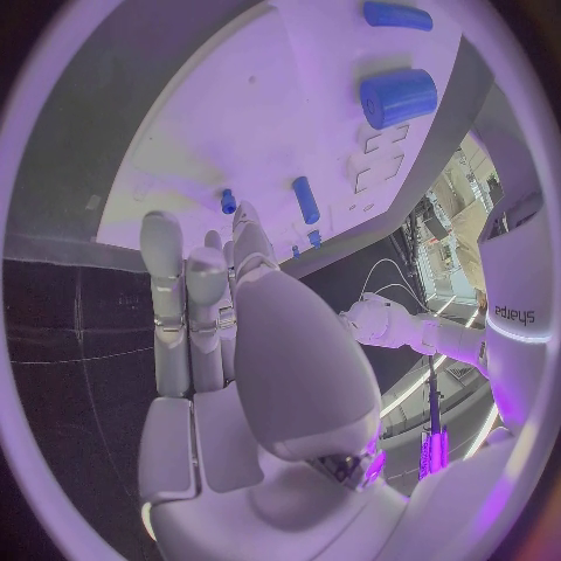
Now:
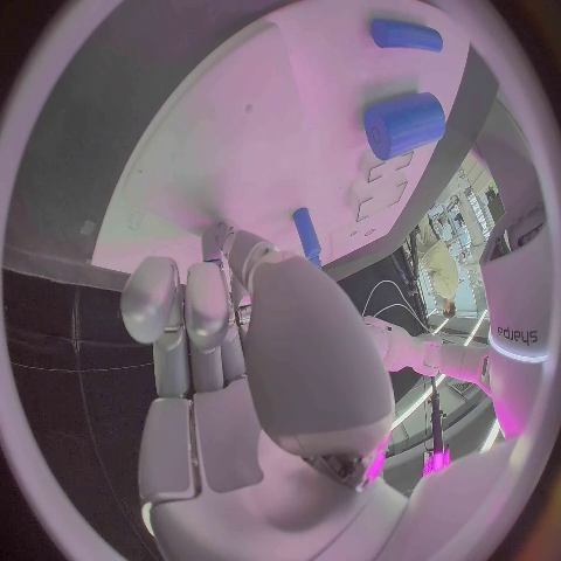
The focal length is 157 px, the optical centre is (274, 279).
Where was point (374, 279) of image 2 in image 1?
[374, 257]
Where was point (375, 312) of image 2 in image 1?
[375, 290]
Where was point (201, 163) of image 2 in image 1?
[207, 132]
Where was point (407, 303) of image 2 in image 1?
[407, 283]
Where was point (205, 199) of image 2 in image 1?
[209, 168]
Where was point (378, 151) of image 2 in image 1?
[372, 121]
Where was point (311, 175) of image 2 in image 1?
[310, 146]
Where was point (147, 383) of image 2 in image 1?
[152, 366]
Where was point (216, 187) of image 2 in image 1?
[220, 156]
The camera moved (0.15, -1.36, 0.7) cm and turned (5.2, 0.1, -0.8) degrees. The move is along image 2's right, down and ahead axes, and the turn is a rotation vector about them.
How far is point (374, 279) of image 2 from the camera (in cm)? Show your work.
Match in image 1: (374, 257)
Lens distortion: too large to triangulate
Estimated depth: about 68.9 cm
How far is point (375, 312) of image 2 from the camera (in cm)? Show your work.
Match in image 1: (375, 290)
Lens distortion: too large to triangulate
Estimated depth: about 66.8 cm
